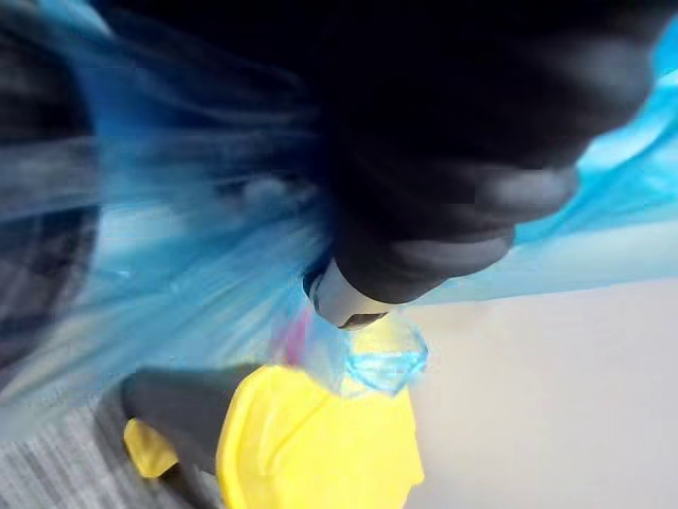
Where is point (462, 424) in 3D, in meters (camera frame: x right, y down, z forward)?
(0.202, 0.276, 0.561)

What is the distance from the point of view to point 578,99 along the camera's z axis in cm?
4.5

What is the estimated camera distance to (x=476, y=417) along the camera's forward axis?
0.539 metres

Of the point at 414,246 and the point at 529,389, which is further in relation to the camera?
the point at 529,389

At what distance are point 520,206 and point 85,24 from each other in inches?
4.06

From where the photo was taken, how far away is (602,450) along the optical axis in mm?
442

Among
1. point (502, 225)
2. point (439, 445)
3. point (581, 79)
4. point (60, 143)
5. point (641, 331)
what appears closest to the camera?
point (581, 79)

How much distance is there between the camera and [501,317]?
1.471 feet

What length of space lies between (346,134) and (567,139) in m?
0.039

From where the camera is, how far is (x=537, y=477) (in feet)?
1.700

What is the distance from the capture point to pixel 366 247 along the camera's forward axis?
84mm

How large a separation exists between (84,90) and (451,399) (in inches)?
23.59

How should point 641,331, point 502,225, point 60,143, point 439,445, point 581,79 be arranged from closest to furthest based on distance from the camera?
point 581,79 → point 502,225 → point 60,143 → point 641,331 → point 439,445

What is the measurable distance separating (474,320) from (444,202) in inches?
17.84

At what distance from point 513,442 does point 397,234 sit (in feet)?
1.935

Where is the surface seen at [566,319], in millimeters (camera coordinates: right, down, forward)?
(276, 67, 404)

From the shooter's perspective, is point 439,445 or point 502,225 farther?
point 439,445

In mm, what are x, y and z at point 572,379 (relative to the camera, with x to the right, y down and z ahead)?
(301, 150, 428)

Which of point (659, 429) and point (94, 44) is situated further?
point (659, 429)

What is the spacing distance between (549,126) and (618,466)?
59.7cm

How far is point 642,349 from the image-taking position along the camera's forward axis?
0.371 metres

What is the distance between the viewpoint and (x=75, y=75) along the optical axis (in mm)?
79

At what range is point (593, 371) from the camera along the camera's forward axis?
0.410 meters
